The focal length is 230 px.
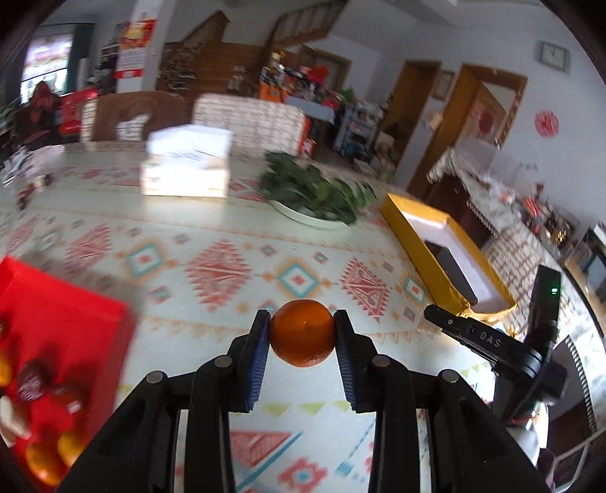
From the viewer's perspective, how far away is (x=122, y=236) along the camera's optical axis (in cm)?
23.4

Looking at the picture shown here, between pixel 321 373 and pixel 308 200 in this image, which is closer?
pixel 321 373

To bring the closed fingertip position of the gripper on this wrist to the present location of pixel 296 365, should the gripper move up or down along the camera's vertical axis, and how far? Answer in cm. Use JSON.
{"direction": "down", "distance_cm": 2.1}

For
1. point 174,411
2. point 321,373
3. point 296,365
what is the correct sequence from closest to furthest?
point 174,411 < point 296,365 < point 321,373

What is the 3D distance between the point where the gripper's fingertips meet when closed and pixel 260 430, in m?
0.10

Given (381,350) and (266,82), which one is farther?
(266,82)

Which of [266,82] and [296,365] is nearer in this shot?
[296,365]

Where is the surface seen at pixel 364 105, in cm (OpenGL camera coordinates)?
(101.1, 245.8, -313.9)

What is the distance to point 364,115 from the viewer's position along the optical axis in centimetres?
324.4

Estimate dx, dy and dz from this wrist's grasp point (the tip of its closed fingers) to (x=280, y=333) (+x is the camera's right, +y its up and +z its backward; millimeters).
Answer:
(-10, -2, 25)

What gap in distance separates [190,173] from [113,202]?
141 millimetres

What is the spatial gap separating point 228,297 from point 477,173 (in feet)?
5.22

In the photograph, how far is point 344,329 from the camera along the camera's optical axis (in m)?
0.10

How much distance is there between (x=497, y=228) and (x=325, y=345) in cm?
150.2

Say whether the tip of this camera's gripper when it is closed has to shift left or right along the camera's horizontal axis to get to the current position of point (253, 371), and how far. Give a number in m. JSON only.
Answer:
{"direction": "left", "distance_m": 0.017}

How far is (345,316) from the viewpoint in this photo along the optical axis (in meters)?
0.11

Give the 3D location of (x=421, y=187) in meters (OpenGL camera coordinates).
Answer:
(1.404, 0.807, -2.402)

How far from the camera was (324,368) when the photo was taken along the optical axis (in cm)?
19.8

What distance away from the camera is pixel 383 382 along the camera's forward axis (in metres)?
0.07

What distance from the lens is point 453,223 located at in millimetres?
518

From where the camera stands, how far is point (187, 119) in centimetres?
65.8

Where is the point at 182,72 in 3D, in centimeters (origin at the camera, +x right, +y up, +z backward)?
(-177.8, 271.9, -229.6)

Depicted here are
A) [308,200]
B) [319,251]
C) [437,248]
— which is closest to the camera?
[319,251]

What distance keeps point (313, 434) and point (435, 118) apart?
2.99 m

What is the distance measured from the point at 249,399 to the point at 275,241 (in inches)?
10.14

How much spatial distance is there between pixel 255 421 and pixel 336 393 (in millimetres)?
76

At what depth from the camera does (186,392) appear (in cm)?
6.5
